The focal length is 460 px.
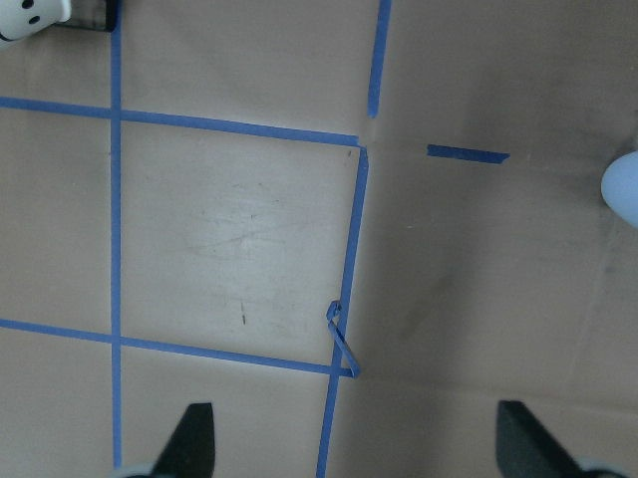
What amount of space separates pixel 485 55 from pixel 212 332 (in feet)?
1.235

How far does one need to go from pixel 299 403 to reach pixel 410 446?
13.0 cm

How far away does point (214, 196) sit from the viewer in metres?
0.451

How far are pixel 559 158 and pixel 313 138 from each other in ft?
0.735

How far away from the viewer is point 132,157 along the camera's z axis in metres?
0.448

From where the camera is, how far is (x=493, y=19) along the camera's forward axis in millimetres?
392

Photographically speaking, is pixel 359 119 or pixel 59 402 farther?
pixel 59 402

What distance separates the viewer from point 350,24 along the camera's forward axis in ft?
1.319

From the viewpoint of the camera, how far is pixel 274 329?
1.584 feet

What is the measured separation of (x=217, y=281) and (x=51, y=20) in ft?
0.864

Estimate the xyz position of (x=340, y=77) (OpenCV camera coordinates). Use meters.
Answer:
(0.015, -0.145, 0.414)

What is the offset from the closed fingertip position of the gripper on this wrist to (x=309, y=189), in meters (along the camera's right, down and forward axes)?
(-0.025, -0.105, 0.282)

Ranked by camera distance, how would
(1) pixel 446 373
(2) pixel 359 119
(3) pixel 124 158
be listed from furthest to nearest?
(1) pixel 446 373
(3) pixel 124 158
(2) pixel 359 119

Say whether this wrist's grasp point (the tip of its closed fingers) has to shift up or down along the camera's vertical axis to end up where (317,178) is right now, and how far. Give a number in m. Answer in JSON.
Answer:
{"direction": "up", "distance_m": 0.115}

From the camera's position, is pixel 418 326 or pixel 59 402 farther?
pixel 59 402

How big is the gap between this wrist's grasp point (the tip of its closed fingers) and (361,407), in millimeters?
361

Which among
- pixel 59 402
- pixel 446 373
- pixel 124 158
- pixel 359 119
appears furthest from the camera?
pixel 59 402

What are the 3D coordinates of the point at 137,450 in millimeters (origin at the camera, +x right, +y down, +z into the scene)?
(-218, 248, 537)

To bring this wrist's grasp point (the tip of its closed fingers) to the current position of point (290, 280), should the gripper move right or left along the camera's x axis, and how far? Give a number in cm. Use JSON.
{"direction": "left", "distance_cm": 4.5}

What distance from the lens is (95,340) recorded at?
0.504 metres

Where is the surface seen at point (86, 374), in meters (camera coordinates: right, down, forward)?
(-0.266, 0.153, 0.516)

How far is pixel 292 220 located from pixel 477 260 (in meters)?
0.183

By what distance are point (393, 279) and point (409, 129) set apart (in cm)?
14.5

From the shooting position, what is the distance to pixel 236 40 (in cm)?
41.3

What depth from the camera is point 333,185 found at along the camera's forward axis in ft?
1.442

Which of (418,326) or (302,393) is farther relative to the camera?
(302,393)

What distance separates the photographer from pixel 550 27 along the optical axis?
38.9 centimetres
